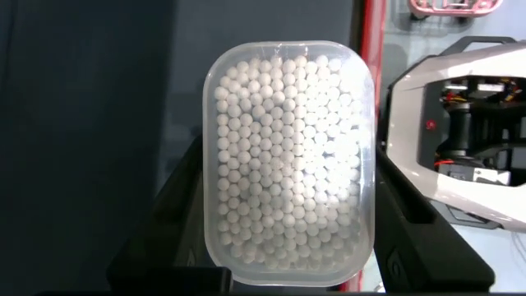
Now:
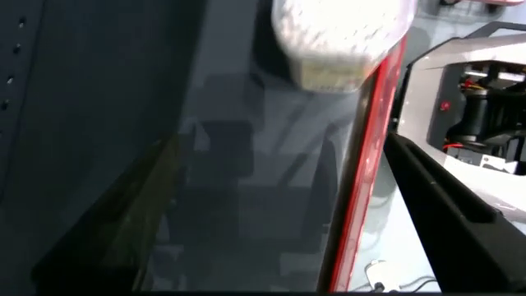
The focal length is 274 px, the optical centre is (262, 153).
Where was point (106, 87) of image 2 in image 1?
[66, 218]
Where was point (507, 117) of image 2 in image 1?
[492, 129]
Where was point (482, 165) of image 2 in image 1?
[476, 179]
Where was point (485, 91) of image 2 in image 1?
[467, 105]
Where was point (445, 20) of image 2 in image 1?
[419, 34]
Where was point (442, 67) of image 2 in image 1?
[422, 87]
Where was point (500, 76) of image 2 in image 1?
[480, 87]
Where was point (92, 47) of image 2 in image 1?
[47, 177]
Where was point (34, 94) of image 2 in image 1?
out of view
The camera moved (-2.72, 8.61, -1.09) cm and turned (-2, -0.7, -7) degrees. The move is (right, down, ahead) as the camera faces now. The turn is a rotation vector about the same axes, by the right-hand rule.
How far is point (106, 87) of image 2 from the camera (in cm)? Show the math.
Match in image 1: (66, 218)
Lens distortion: small
Corrected for the turn = (66, 218) rotated by (2, 0.7, 7) degrees = (66, 184)
Shift in y = 184 − 87 = 97 px
Pixels from centre = 184 − 153 = 31 px
Depth = (focal length × move down − pixels from centre × move ahead) ÷ shift = (274 × 8.61 − 31 × (-1.09)) ÷ 97 = (2359.14 − (-33.79)) ÷ 97 = 2392.93 ÷ 97 = 24.7 cm
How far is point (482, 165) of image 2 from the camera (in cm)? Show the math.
Match in image 1: (476, 179)
Lens distortion: small
Corrected for the turn = (476, 179) rotated by (2, 0.7, 7) degrees = (476, 196)
Shift in y = 196 − 165 = 31 px
Pixels from centre = 196 − 153 = 43 px
Depth = (focal length × move down − pixels from centre × move ahead) ÷ shift = (274 × 8.61 − 43 × (-1.09)) ÷ 31 = (2359.14 − (-46.87)) ÷ 31 = 2406.01 ÷ 31 = 77.6 cm
